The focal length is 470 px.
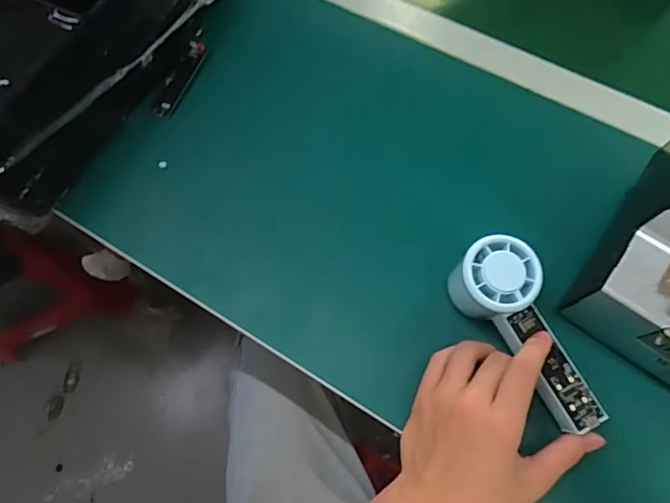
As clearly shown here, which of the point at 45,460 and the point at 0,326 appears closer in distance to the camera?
the point at 45,460

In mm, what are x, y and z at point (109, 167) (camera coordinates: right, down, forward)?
(-209, -78, 435)

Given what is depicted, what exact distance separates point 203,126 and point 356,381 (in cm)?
29.1

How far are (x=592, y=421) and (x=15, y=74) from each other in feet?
1.815

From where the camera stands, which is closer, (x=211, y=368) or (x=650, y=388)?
(x=650, y=388)

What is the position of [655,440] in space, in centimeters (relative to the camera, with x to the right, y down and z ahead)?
(25.5, 15.0, 37.5)

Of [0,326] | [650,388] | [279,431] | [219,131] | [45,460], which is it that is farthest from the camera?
[0,326]

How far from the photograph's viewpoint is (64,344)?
1068 millimetres

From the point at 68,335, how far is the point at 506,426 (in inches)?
41.07

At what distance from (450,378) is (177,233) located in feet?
0.873

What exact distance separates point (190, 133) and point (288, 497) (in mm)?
398

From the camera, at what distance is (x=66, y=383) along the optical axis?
107.7cm

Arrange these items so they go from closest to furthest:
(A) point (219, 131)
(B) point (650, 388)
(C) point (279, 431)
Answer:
(B) point (650, 388)
(A) point (219, 131)
(C) point (279, 431)

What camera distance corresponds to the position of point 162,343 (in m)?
1.095

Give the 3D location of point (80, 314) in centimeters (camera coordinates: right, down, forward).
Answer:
(-56.6, 14.0, 104.7)

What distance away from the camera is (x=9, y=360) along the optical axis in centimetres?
110.8

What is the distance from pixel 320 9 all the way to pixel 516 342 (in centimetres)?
39.1

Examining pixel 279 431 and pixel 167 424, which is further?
pixel 167 424

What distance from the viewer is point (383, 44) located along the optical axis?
495 millimetres

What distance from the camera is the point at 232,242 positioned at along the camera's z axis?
44.4cm

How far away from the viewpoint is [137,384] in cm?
108.7

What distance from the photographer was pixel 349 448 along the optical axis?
0.586 meters

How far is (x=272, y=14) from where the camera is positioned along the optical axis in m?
0.509
